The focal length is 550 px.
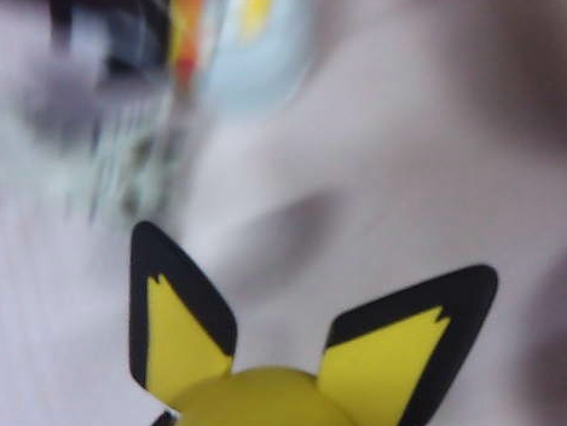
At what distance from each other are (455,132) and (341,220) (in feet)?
0.129

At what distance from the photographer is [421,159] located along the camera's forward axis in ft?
0.476

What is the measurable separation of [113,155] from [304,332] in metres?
0.068

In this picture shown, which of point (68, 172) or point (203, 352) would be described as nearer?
point (203, 352)

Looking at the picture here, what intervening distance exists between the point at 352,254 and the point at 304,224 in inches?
0.59

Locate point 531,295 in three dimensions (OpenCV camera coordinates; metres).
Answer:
(0.064, 0.022, 0.139)

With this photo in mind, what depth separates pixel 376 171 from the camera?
145mm

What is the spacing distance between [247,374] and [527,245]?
0.288 feet

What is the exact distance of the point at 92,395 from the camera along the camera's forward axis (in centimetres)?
14.3

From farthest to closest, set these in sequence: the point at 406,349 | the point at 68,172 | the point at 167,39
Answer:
the point at 68,172, the point at 167,39, the point at 406,349

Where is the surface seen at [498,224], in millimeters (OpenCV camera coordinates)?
(57, 3, 141)

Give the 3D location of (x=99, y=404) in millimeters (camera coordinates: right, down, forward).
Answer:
(-45, 48, 143)

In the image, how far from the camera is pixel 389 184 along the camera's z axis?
0.475ft

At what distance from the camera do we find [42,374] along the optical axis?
14.5cm

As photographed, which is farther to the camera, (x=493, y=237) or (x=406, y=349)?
(x=493, y=237)

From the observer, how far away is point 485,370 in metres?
0.137

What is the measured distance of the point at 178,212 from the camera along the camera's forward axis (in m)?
0.148

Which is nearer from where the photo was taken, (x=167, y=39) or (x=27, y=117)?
(x=167, y=39)

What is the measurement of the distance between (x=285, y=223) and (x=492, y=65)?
7.1 cm

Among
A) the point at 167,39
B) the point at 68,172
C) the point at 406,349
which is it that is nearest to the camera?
the point at 406,349

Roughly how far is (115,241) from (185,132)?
34 millimetres

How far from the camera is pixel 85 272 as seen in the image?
147mm

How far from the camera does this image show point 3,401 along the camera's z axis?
0.144 m
